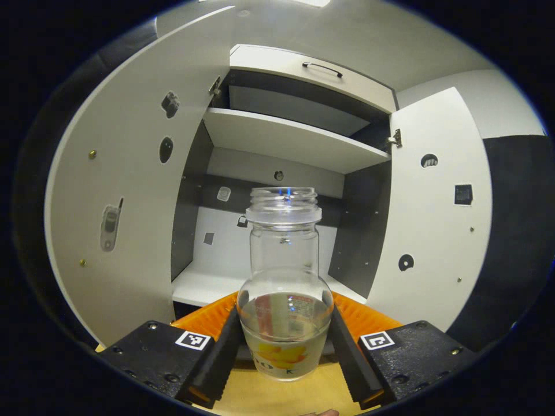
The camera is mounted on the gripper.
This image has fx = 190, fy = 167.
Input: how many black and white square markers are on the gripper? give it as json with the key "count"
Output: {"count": 2}
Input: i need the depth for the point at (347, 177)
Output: About 622 mm
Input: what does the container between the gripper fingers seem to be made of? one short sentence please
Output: it seems to be made of clear plastic or glass.
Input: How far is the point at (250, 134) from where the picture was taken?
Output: About 436 mm
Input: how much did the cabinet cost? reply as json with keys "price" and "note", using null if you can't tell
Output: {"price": null, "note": "can't tell the price from the photo"}
